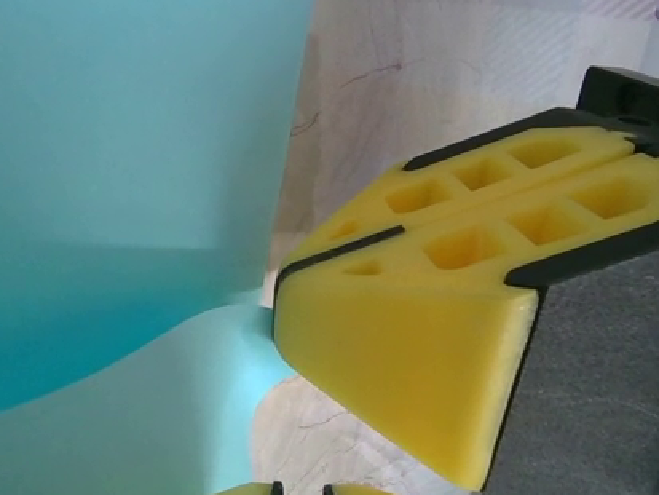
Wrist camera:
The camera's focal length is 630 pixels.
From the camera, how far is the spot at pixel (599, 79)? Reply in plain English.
The distance from the camera to the spot at pixel (599, 79) is 142 millimetres.
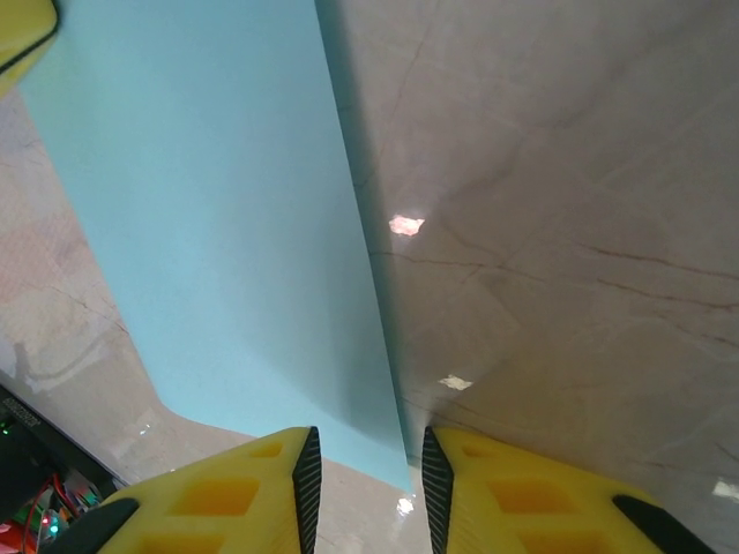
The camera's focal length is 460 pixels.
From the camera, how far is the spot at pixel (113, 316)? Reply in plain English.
The distance from the camera to the spot at pixel (113, 316) is 155 millimetres.
